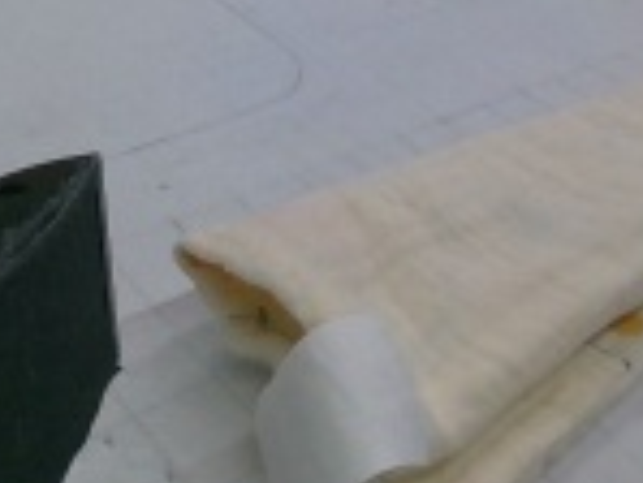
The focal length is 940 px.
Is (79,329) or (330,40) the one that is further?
(330,40)

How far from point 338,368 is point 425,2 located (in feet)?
0.78

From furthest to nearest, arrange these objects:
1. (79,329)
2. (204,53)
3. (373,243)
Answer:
(204,53)
(373,243)
(79,329)

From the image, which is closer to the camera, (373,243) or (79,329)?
(79,329)

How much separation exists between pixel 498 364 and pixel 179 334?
0.231 feet

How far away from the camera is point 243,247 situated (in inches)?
7.48

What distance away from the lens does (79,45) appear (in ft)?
1.00

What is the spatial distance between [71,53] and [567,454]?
198 millimetres

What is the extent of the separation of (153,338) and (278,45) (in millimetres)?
146

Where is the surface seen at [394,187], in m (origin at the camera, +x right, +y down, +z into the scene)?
(0.018, -0.013, 0.225)

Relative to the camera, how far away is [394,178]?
0.746 ft

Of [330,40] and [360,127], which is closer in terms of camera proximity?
[360,127]

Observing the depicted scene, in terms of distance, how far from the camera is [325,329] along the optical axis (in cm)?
16.6

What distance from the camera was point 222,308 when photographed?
19.7 cm

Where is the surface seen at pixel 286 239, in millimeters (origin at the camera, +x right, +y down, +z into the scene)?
(-7, -1, 196)

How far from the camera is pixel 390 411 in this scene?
0.524ft

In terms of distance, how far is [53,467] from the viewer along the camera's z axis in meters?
0.09

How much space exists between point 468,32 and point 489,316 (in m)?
0.18

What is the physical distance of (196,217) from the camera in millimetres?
244

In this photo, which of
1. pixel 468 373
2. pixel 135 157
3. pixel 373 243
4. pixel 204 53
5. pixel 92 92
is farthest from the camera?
pixel 204 53

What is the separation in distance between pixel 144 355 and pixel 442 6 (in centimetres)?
21.8

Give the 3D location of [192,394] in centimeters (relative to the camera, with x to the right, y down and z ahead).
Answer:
(-2.7, 3.1, 19.9)

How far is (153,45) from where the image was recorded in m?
0.31
